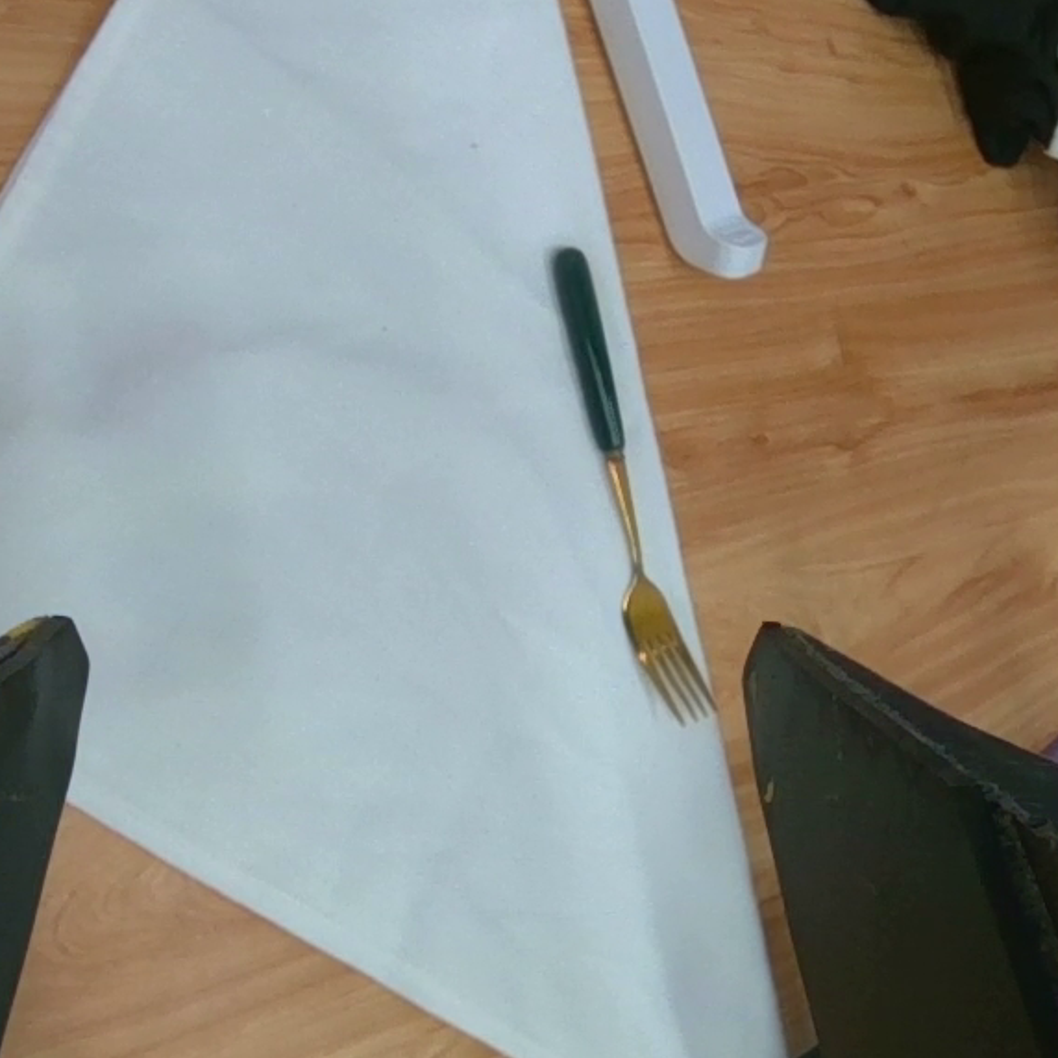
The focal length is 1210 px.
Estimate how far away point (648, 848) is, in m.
0.47
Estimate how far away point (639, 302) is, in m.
0.50
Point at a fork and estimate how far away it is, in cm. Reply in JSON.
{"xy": [661, 652], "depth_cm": 48.7}
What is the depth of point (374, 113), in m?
0.44
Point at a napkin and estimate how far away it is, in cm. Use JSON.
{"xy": [224, 439], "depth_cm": 39.6}
